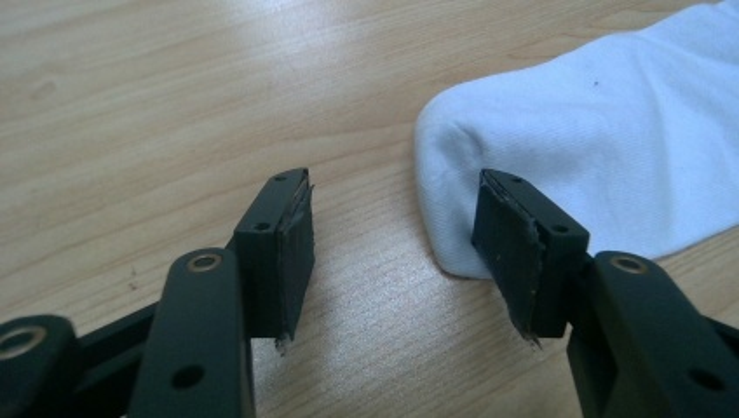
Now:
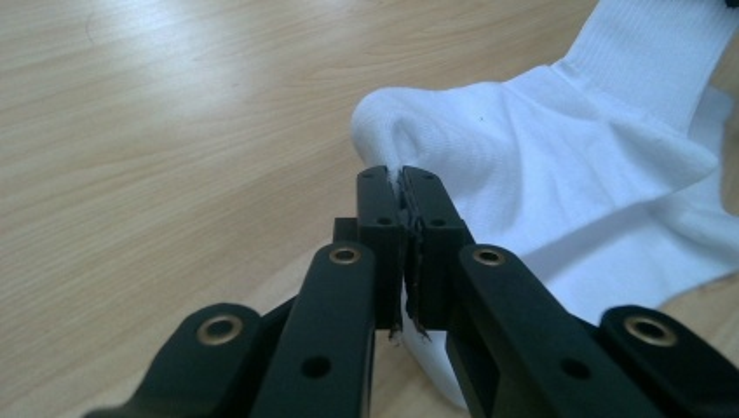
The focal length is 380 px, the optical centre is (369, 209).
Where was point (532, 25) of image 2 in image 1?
out of view
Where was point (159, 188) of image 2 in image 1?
[402, 186]
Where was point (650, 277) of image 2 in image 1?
out of view
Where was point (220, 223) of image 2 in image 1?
hidden
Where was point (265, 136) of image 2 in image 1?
hidden
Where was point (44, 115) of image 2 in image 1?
[230, 53]
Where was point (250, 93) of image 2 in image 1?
[510, 41]
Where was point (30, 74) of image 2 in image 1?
out of view
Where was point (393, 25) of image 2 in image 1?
out of view
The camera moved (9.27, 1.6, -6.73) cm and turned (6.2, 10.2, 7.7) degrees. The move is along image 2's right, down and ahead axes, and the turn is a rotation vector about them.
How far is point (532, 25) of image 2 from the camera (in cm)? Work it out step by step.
Match in image 1: out of view, so can't triangulate
Depth ≈ 30.3 cm
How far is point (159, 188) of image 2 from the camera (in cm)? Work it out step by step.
Match in image 1: (402, 186)
Lens distortion: small
Without the rotation = (402, 186) rotated by (-6.2, -10.2, -7.7) degrees = (334, 227)
Shift in x = 334 − 159 = 175 px
Pixels from centre = 334 − 369 = -35 px
Depth = (focal length × move right − pixels from centre × move ahead) ÷ shift = (380 × 9.27 − (-35) × (-6.73)) ÷ 175 = (3522.6 − 235.55) ÷ 175 = 3287.05 ÷ 175 = 18.8 cm
